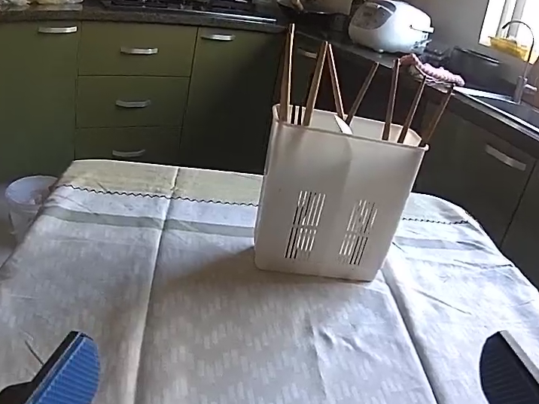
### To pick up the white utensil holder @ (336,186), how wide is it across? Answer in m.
Probably around 0.135 m.

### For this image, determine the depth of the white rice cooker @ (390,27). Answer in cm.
Roughly 161.8 cm from the viewpoint.

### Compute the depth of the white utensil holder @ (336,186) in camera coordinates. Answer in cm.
Somewhere near 42.1 cm.

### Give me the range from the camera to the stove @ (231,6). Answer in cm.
194.9 cm from the camera.

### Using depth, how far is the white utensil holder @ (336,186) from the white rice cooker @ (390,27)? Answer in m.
Somewhere around 1.410 m.

